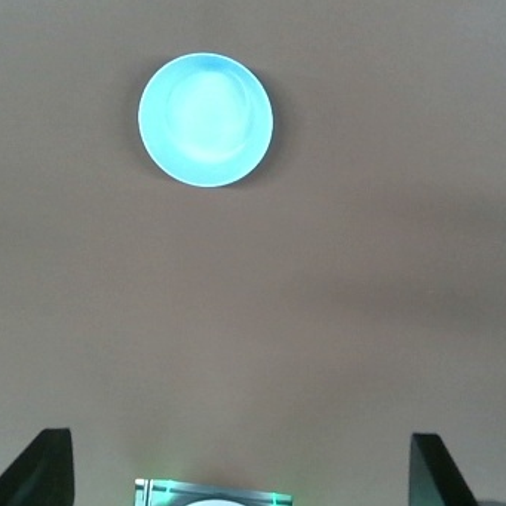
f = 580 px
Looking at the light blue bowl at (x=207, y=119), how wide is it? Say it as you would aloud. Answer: twelve centimetres
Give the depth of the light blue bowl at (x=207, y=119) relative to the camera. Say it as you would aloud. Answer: fifty-six centimetres
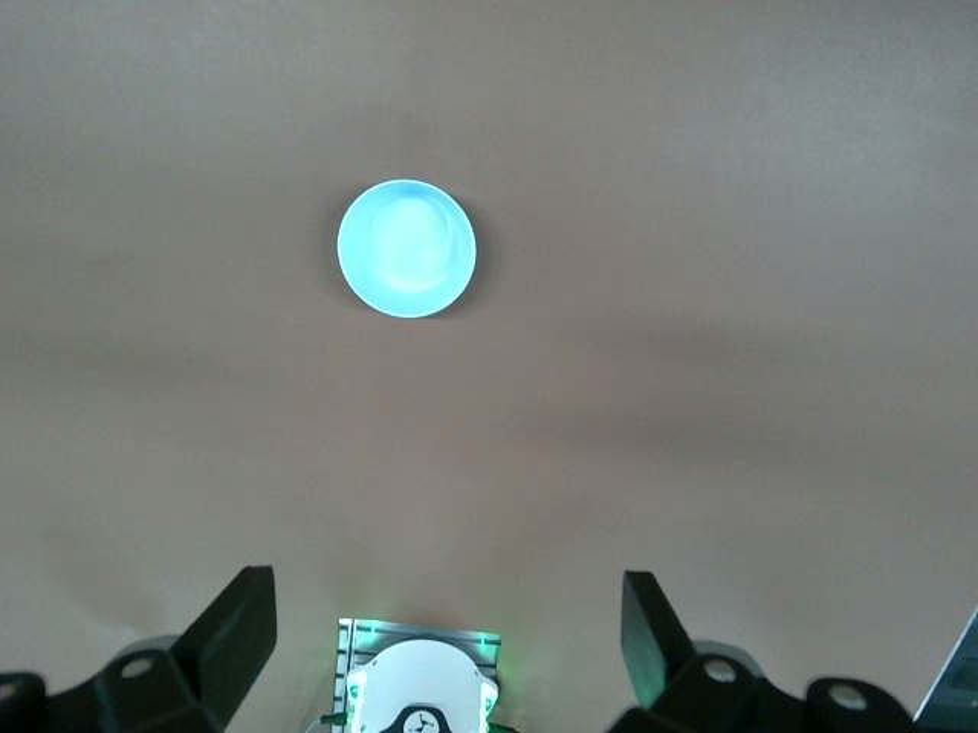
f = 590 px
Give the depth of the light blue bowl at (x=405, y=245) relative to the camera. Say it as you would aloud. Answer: fifty-six centimetres
